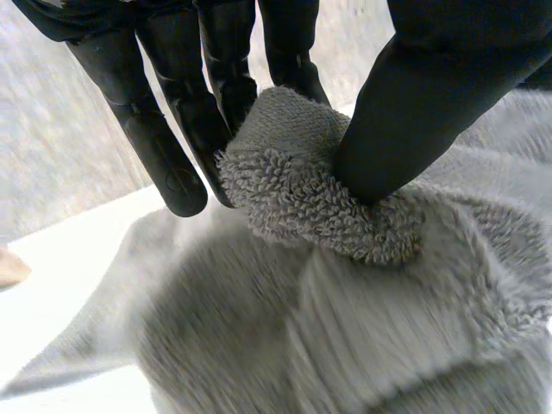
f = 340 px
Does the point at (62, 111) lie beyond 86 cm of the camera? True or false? False
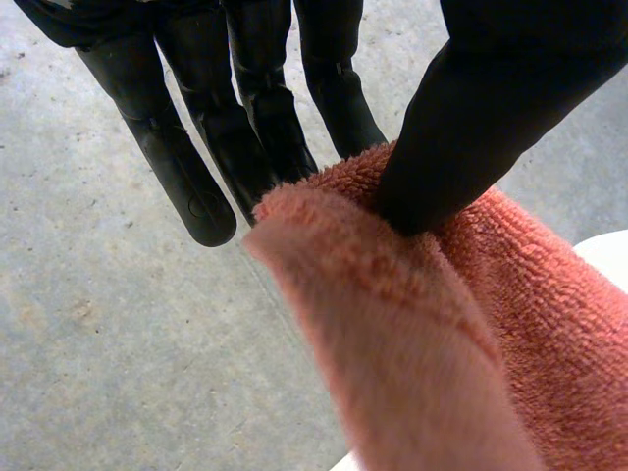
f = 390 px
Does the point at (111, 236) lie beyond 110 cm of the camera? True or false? False
